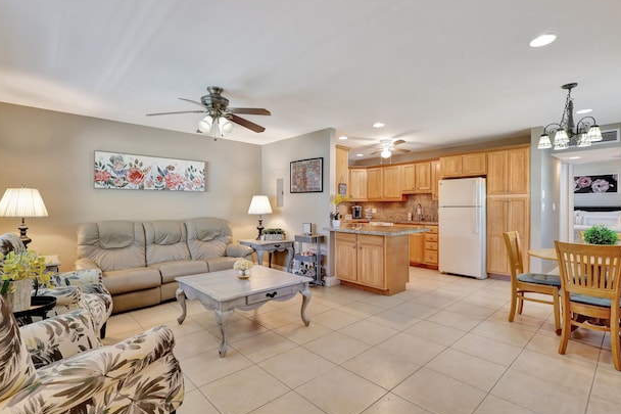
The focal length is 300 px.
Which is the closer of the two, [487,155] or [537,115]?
[537,115]

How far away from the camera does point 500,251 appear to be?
16.7 ft

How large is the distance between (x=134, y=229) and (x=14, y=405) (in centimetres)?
364

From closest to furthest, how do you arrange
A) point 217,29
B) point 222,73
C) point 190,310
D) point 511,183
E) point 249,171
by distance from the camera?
point 217,29 < point 222,73 < point 190,310 < point 511,183 < point 249,171

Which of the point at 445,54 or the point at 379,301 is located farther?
the point at 379,301

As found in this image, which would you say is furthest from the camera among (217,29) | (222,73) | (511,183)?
(511,183)

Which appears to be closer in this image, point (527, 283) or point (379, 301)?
point (527, 283)

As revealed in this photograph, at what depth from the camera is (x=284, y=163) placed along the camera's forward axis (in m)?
5.63

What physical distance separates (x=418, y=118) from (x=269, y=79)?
7.56 feet

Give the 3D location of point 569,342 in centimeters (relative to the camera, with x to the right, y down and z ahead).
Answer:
(240, 126, 275)

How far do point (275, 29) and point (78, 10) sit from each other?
1.27 metres

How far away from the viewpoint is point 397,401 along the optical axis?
6.39ft

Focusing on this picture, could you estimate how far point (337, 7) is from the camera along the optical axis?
194cm

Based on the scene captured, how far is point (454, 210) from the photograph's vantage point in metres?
5.41

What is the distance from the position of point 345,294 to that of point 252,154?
3.27 m

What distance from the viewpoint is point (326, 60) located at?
2.63 meters

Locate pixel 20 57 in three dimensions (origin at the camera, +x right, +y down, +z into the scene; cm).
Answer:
(-245, -126, 261)

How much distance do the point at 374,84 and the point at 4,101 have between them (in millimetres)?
4366

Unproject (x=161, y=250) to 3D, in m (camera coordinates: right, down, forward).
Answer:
(-2.16, 0.64, 4.42)

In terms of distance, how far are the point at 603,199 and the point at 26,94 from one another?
11979mm

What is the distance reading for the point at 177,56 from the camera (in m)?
2.57

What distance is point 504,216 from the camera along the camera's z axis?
200 inches

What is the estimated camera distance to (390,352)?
260 cm
